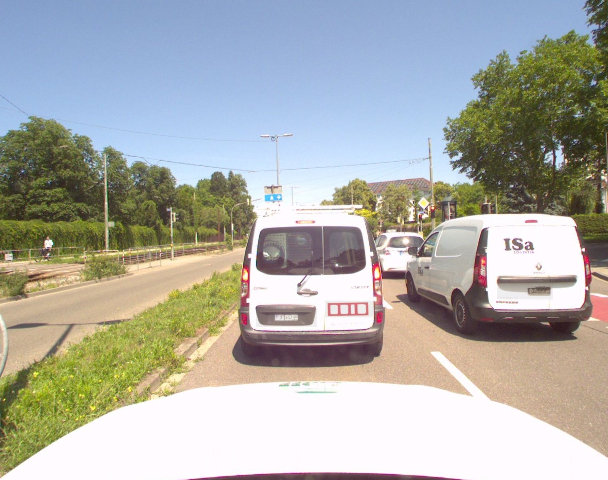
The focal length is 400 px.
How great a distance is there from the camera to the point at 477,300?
5.49 m

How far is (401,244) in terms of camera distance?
43.2ft

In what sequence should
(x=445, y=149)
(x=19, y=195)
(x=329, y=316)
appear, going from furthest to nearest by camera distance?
(x=19, y=195), (x=445, y=149), (x=329, y=316)

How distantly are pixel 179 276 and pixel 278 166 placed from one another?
14.9m

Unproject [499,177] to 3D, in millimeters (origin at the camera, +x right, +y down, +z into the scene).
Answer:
(19085, -6006, 38586)

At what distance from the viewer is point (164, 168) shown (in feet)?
219

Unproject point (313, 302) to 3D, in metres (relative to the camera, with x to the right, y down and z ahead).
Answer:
(0.11, 0.71, 4.55)

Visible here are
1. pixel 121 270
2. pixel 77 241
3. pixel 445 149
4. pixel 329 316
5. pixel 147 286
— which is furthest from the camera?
pixel 445 149

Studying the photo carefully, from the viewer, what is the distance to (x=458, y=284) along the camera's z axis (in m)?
6.03

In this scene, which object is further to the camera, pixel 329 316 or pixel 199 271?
pixel 199 271

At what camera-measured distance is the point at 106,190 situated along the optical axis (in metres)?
42.6

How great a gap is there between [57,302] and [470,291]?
9705 mm

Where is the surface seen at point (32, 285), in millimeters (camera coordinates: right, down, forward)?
(-8275, 1365, 12105)

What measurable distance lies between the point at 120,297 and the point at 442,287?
26.7 ft

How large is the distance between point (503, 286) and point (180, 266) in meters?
18.9

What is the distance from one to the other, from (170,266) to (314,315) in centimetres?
1873

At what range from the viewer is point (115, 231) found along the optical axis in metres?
44.3

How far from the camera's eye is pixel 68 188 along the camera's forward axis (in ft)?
141

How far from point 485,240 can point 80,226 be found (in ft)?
133

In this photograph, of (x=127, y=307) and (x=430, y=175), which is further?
(x=430, y=175)

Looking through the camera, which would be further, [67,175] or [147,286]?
[67,175]

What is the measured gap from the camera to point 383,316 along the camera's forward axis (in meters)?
4.57

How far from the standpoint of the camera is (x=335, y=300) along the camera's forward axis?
4528 mm
